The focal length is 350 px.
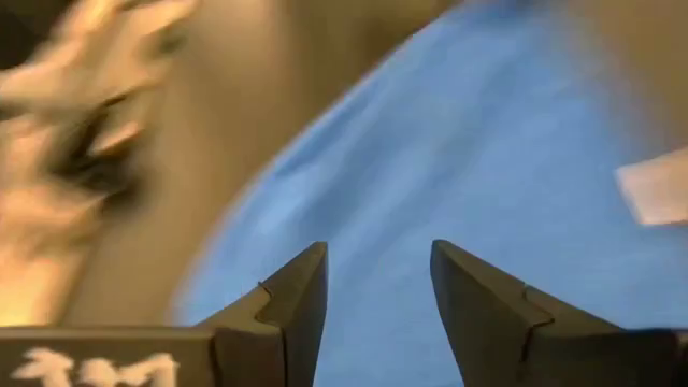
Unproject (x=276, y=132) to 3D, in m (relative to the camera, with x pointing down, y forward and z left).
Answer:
(-0.044, 0.243, 0.048)

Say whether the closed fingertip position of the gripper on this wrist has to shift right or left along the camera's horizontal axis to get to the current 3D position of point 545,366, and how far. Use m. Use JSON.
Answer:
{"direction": "right", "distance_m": 0.021}

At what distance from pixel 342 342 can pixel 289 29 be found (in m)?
0.24

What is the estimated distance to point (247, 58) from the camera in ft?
0.92

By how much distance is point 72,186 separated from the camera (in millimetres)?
241

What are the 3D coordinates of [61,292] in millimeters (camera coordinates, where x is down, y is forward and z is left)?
(67, 239, 197)

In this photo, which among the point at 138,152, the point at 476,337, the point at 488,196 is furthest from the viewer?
the point at 138,152

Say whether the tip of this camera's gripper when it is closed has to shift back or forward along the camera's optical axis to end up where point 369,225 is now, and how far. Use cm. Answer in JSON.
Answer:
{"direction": "forward", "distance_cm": 9.0}

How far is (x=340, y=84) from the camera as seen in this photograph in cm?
24.5

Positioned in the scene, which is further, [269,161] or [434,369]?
[269,161]

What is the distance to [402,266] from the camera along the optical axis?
0.19 meters

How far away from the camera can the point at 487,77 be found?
216mm

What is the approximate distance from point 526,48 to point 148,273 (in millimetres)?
281

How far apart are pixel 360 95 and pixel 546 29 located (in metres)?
0.12

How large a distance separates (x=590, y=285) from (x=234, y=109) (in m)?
0.25

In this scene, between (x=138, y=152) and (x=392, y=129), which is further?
(x=138, y=152)

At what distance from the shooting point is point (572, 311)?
6.3 centimetres

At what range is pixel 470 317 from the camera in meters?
0.08

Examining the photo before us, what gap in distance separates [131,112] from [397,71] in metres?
0.22

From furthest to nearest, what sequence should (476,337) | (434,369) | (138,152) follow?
(138,152)
(434,369)
(476,337)

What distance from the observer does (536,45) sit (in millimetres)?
216

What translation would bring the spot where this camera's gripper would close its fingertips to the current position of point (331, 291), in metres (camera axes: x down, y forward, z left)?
(0.034, 0.081, 0.018)

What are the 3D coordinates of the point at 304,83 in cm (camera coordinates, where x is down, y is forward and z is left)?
(-8.2, 25.4, 3.0)

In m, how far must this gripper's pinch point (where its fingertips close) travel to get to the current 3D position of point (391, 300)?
0.08

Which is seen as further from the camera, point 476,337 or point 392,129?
point 392,129

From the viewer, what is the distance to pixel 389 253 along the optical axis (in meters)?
0.19

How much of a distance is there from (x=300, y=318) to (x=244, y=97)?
229mm
